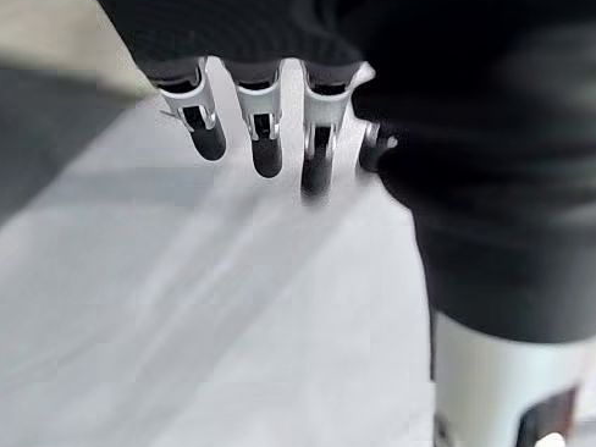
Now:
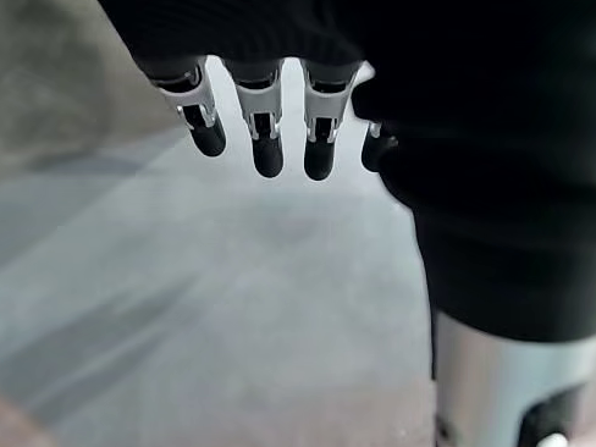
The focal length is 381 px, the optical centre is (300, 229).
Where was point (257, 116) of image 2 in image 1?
on the gripper
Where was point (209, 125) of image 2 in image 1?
on the gripper
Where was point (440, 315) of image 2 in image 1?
on the gripper
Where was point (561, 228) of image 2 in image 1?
on the gripper
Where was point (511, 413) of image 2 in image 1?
on the gripper
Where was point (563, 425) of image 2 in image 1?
on the gripper
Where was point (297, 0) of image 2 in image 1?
on the gripper
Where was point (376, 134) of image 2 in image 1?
on the gripper
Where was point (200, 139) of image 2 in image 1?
on the gripper
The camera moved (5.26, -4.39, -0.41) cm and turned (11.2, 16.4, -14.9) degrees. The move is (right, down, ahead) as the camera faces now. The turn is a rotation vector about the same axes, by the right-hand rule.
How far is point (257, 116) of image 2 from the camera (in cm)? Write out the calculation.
Match in image 1: it moves with the camera, so can't triangulate
Depth by eye: about 14.7 cm
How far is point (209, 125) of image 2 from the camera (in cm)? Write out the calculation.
Match in image 1: it moves with the camera, so can't triangulate
Depth by eye: about 14.4 cm
